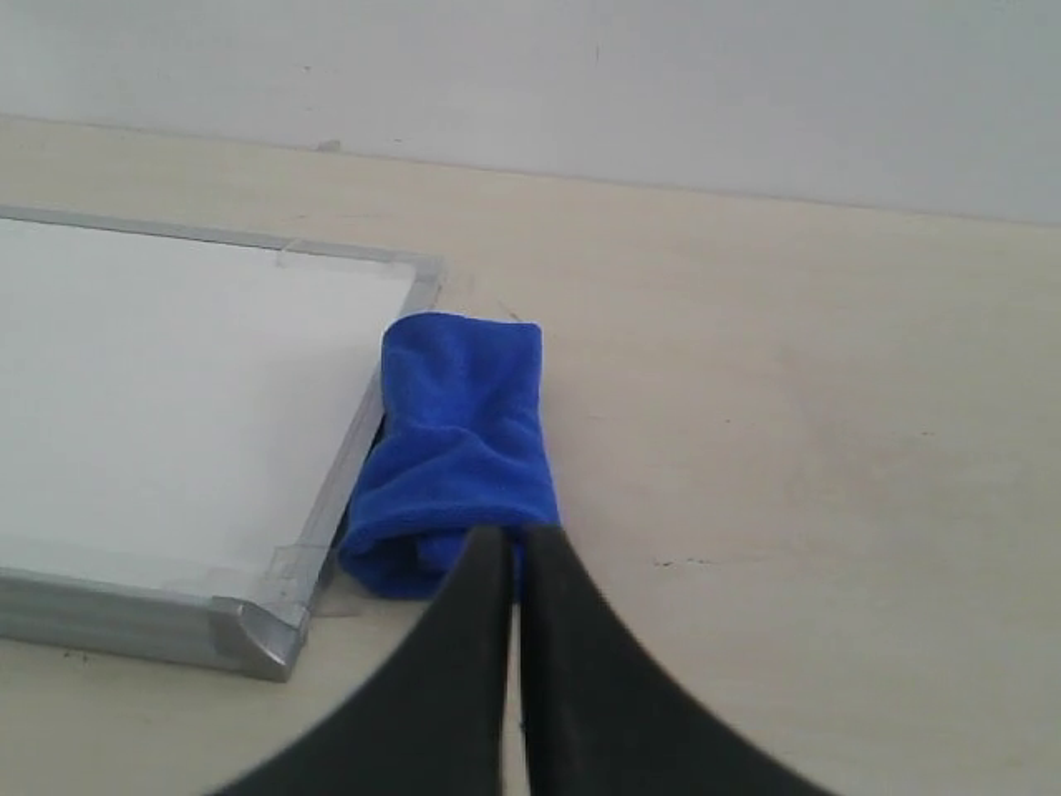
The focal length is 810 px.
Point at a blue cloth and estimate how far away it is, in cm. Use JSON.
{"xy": [458, 463], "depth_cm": 34.1}
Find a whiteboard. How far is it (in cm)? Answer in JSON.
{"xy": [189, 385], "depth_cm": 42.3}
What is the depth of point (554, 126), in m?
0.646
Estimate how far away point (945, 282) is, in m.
0.568
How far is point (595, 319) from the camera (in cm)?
50.2
